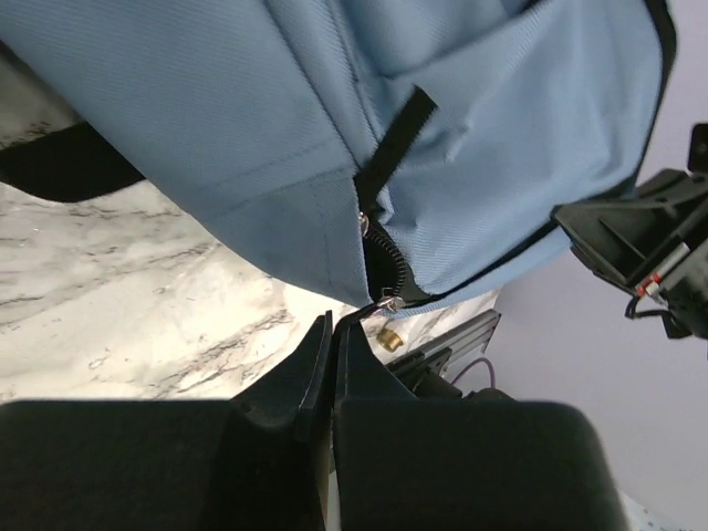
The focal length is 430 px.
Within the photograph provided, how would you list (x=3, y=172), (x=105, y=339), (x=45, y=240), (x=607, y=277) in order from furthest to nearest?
(x=607, y=277), (x=105, y=339), (x=45, y=240), (x=3, y=172)

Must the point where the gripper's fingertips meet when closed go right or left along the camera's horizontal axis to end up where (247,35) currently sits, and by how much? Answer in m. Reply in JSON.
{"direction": "left", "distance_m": 0.025}

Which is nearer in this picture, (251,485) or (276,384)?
(251,485)

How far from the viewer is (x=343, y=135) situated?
14.9cm

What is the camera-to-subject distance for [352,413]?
0.109ft

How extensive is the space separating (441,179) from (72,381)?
0.196 metres

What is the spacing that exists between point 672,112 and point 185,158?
2.475 ft

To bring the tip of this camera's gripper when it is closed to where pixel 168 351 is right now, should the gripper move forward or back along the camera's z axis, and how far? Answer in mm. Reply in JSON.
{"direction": "forward", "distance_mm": 89}

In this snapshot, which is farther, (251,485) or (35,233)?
(35,233)

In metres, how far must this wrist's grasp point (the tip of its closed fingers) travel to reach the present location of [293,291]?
0.158

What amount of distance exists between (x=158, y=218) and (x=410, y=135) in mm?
119

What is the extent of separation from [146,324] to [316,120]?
0.144 meters

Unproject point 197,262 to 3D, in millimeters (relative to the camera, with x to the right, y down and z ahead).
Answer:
(-84, -4, 226)

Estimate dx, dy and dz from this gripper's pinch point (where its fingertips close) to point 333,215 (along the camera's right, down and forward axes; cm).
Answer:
(-0.1, -3.7, -0.4)

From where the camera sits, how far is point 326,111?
5.69 inches

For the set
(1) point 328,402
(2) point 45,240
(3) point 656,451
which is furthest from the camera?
(3) point 656,451

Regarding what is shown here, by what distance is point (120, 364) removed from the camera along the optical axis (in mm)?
218

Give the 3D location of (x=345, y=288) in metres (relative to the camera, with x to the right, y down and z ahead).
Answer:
(-0.004, 0.006, 0.155)

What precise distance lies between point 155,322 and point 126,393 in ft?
0.143

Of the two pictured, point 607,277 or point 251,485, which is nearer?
point 251,485

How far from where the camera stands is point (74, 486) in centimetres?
3.0

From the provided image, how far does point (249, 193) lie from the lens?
148 mm

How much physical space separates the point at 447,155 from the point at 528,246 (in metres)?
0.155

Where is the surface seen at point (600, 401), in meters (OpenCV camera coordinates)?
(0.424, 0.228, 0.751)

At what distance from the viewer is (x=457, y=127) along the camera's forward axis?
190 mm

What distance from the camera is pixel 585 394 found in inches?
30.09

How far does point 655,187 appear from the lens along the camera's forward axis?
338 millimetres
